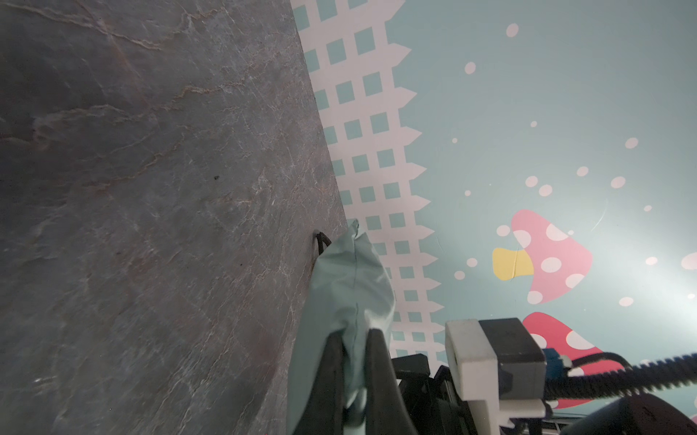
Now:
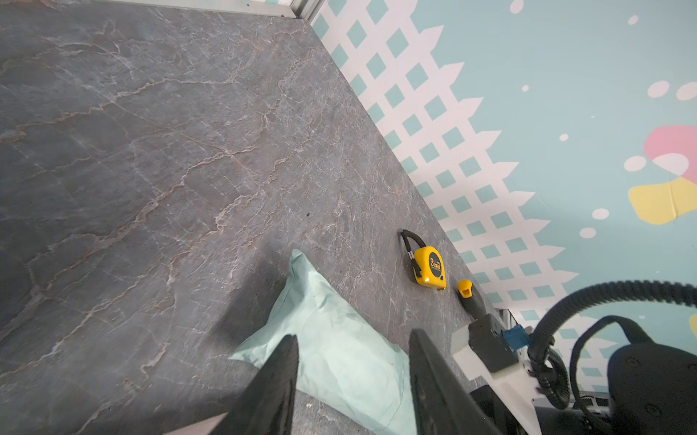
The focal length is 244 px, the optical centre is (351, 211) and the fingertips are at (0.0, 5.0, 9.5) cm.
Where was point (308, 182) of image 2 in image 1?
[227, 136]
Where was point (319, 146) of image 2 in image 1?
[253, 99]
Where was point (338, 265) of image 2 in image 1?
[240, 255]
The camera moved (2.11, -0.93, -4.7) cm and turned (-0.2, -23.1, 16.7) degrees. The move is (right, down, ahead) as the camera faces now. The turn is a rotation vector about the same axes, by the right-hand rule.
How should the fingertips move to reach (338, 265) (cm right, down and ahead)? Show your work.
In image 1: (240, 255)
Lens distortion: small
Corrected for the turn = (240, 255) rotated by (0.2, 23.1, -16.7) degrees = (359, 265)
Shift in x = 359 - 338 = 21 px
Pixels from centre = 359 - 351 = 8 px
Depth = (focal length * move right - pixels from centre * move ahead) / shift = (244 * 2.11 - 8 * (-4.7)) / 21 = (514.84 - (-37.6)) / 21 = 552.44 / 21 = 26.3 cm
Right of the camera: about -1.4 cm
Down from the camera: about 5.4 cm
Offset = (right, down, depth) - fingertips = (-1.4, 5.4, 26.3) - (0.0, 5.0, 9.5) = (-1.4, 0.4, 16.8) cm
Between the fingers? no
